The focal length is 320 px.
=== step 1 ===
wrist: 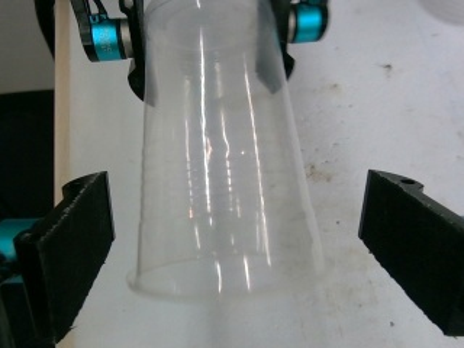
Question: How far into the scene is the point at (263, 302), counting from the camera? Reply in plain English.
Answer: Looks like 8.0 inches.

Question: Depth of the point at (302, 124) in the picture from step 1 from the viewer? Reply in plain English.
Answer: Estimated at 9.7 inches.

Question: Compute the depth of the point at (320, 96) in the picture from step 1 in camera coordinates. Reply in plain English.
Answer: Depth: 10.1 inches.

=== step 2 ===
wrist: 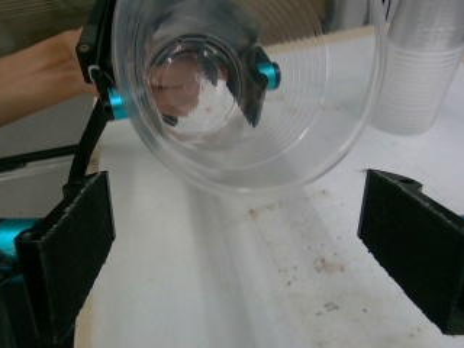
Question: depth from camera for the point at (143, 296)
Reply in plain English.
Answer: Its depth is about 9.0 inches.

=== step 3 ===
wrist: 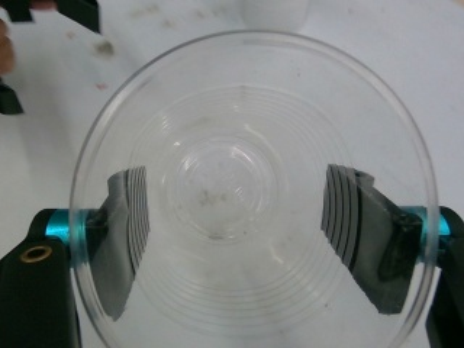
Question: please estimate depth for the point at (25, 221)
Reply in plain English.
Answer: About 9.0 inches.

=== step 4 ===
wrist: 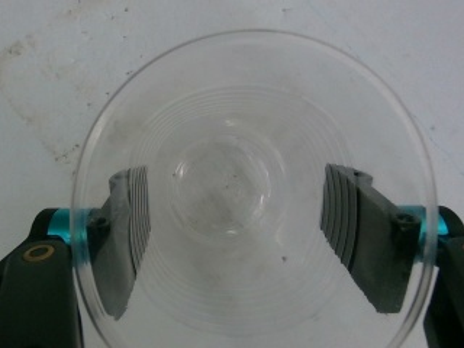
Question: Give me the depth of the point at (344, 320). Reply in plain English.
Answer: Maybe 6.3 inches.

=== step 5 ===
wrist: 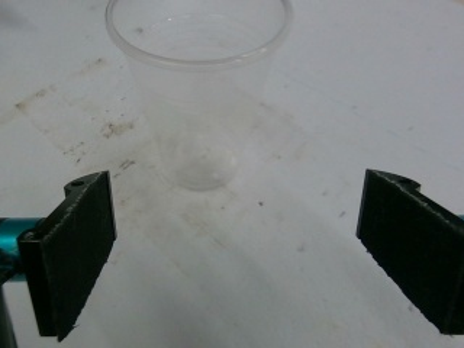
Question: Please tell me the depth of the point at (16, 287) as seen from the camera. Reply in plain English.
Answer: 5.5 inches.

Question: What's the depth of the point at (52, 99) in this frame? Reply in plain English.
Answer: Depth: 8.4 inches.

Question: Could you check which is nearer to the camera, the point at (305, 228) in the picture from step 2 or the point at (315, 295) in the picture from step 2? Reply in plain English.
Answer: It's the point at (315, 295) in the picture from step 2.

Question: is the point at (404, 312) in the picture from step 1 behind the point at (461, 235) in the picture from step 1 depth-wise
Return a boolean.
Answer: True

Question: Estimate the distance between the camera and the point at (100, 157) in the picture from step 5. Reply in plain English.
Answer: The depth is 7.4 inches.

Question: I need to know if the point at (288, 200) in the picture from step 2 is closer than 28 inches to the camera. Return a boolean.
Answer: True

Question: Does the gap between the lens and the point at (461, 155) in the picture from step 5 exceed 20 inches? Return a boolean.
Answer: False

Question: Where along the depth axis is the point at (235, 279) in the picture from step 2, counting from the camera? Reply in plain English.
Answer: Roughly 9.3 inches from the viewpoint.

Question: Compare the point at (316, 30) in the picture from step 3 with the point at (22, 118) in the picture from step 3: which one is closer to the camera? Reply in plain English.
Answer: Looks like the point at (22, 118) in the picture from step 3.

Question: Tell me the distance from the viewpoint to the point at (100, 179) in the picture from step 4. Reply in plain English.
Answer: It's roughly 6.0 inches from the lens.

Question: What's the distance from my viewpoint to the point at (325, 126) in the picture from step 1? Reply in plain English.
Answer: Estimated at 9.7 inches.

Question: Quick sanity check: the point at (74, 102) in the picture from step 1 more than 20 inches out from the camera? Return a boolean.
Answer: False

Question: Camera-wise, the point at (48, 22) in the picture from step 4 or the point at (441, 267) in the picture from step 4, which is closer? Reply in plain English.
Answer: That's the point at (441, 267) in the picture from step 4.

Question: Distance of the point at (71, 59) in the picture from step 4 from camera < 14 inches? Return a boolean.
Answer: True

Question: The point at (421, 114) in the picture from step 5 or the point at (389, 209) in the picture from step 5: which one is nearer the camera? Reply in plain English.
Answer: The nearer one is the point at (389, 209) in the picture from step 5.

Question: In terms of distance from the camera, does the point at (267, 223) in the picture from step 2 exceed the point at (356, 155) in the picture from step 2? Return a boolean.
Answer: False

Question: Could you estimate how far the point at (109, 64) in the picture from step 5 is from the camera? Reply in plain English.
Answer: I'd say 9.4 inches.

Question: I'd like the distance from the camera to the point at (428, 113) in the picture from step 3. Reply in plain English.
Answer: It's about 10.8 inches away.

